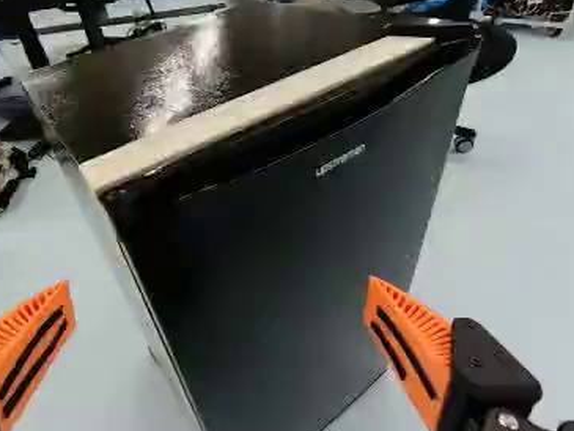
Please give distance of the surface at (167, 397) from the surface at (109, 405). ~15.3 cm.
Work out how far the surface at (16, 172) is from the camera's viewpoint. ~166.6 cm.
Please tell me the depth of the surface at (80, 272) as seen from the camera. ~123.7 cm.
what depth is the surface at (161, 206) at ~28.2 cm.
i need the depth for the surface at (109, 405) ~90.3 cm.
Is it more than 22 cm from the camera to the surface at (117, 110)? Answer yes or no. Yes.
